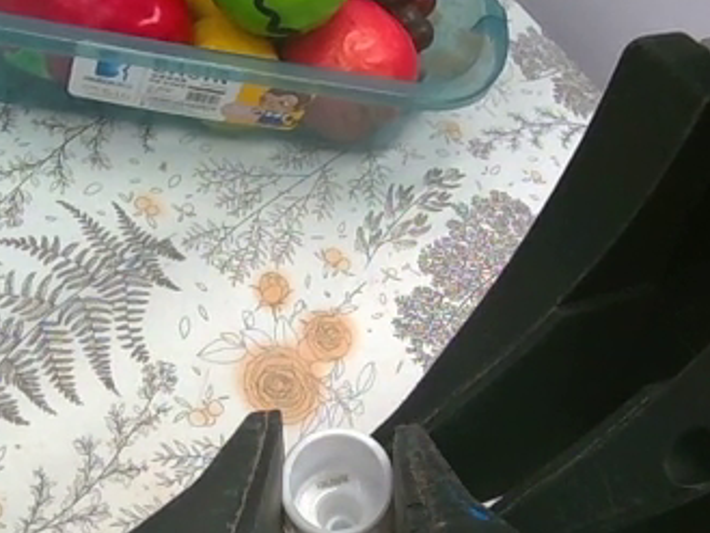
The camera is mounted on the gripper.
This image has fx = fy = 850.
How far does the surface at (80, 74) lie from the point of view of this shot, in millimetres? about 430 mm
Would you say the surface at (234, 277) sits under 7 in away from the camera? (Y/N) N
